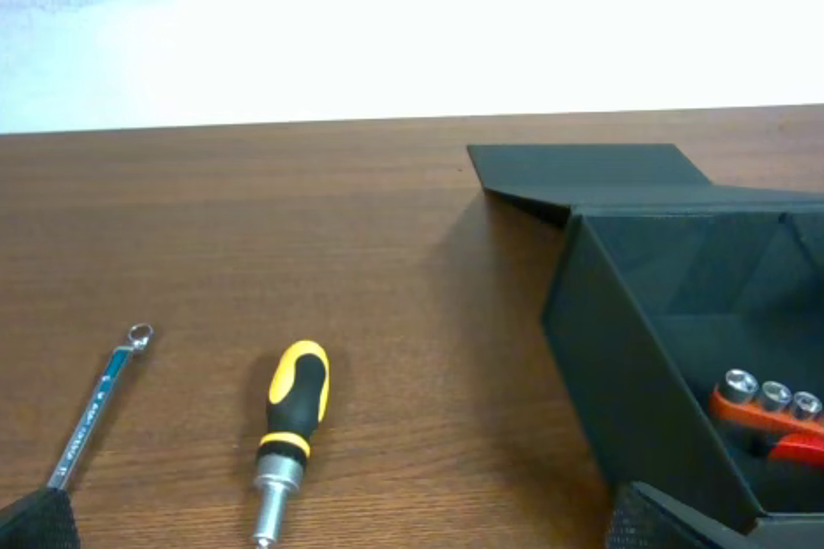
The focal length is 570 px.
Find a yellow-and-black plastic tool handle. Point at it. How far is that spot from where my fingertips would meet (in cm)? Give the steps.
Where the fingertips would meet: pixel (339, 516), depth ≈ 9.5 cm
Yellow-and-black plastic tool handle: pixel (300, 383), depth ≈ 28.5 cm
Forward = object depth - fingertip depth = 28.5 - 9.5 = 19.0 cm
Right of the fingertips ≈ -2.2 cm
Down from the fingertips ≈ 0.0 cm
Total distance = sqrt(forward^2 + right^2 + down^2) = sqrt(19.0^2 + (-2.2)^2 + 0.0^2) = 19.1 cm
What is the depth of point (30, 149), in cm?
53.0
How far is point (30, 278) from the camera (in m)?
0.391
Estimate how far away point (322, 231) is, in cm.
43.5
